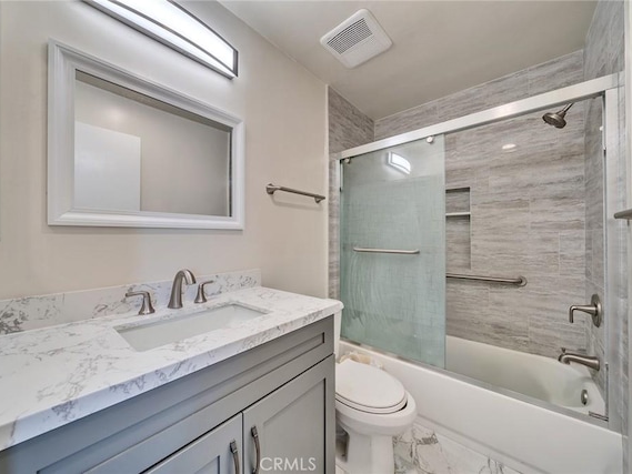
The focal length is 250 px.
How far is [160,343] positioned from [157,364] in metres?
0.42

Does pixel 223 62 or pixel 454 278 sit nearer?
pixel 223 62

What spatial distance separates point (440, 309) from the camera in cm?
154

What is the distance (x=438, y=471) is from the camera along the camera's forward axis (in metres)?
1.26

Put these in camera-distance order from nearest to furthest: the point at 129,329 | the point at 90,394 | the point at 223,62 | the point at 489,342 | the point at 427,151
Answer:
the point at 90,394 < the point at 129,329 < the point at 223,62 < the point at 427,151 < the point at 489,342

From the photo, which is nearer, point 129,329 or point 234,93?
point 129,329

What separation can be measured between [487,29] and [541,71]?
61 centimetres

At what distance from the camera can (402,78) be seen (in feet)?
5.89

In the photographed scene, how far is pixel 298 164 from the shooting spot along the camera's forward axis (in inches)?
64.2

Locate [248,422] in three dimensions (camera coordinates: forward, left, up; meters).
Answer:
(0.68, 0.18, -0.50)

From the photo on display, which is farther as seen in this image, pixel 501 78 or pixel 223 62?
pixel 501 78

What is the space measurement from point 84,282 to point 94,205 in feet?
0.84

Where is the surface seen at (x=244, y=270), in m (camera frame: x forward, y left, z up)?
(1.28, 0.36, -0.17)

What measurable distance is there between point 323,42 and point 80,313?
1.69 meters

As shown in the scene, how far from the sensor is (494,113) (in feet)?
4.32

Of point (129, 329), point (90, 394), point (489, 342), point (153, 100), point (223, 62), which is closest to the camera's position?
point (90, 394)

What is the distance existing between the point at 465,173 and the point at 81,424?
7.69 ft

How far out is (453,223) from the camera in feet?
6.71

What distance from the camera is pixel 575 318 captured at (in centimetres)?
159

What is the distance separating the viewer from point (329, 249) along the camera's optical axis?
1881mm

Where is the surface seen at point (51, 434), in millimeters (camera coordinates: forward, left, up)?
(402, 423, -316)

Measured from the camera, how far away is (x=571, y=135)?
1.59 metres

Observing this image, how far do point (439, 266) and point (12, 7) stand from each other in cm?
200
